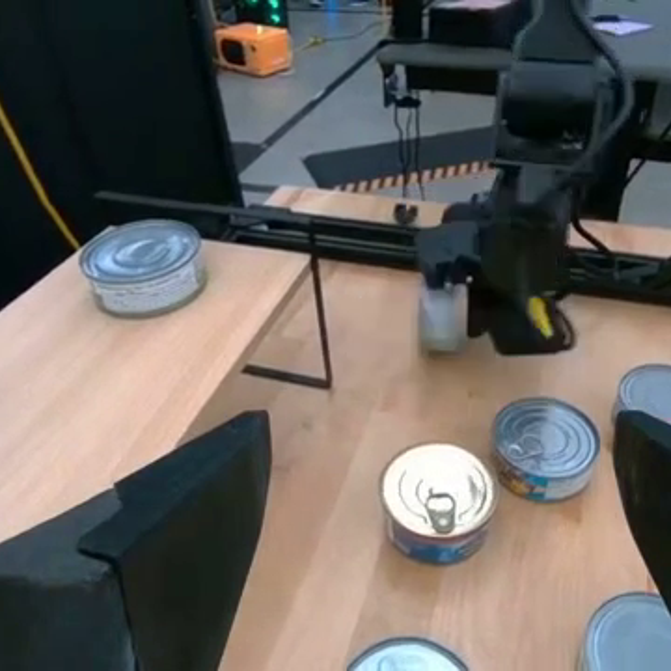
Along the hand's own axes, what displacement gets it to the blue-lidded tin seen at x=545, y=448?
Right: 4.7 inches, down: 7.4 inches, forward: 12.9 inches.
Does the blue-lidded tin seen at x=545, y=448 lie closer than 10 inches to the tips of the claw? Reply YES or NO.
NO.
